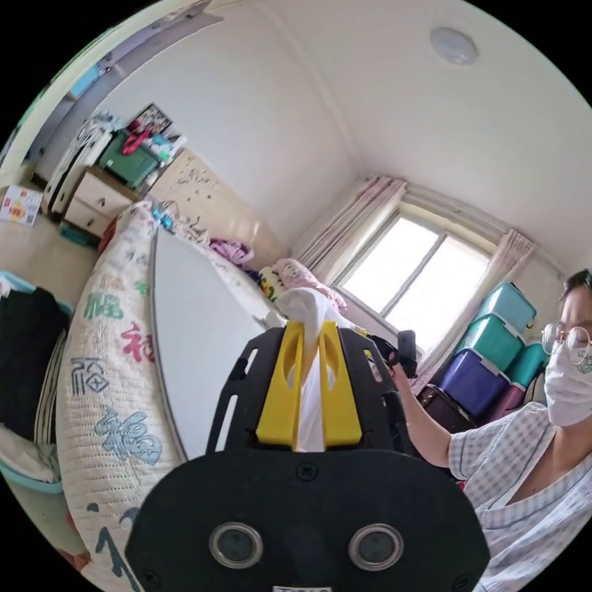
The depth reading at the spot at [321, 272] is 270 centimetres.
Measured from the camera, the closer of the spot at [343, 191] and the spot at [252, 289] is the spot at [252, 289].
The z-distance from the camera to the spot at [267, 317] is 115 centimetres.
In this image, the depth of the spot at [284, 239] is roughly 312 centimetres.
